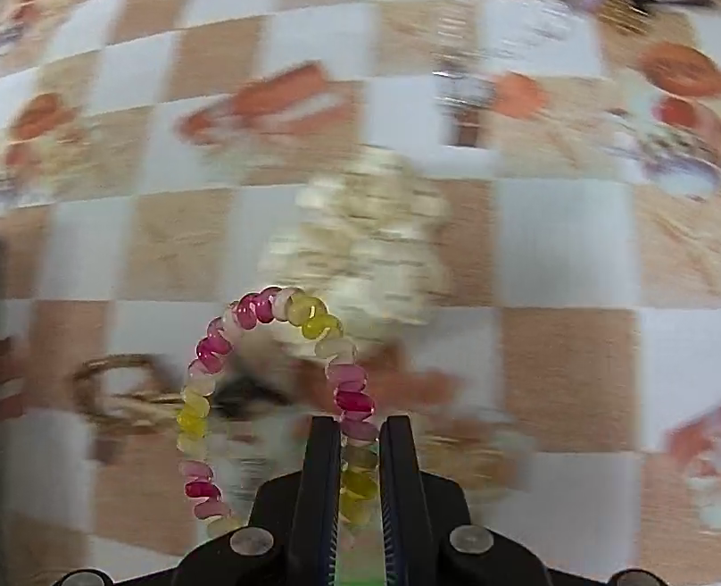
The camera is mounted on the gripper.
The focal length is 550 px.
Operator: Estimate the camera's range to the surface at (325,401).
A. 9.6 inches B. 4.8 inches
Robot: A. 9.6 inches
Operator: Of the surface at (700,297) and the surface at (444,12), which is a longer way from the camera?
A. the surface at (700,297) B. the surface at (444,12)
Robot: B. the surface at (444,12)
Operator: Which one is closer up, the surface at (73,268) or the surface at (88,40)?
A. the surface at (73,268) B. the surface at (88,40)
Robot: A. the surface at (73,268)
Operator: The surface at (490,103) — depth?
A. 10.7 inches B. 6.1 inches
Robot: A. 10.7 inches
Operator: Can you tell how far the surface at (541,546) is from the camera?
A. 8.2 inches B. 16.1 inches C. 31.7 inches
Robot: A. 8.2 inches
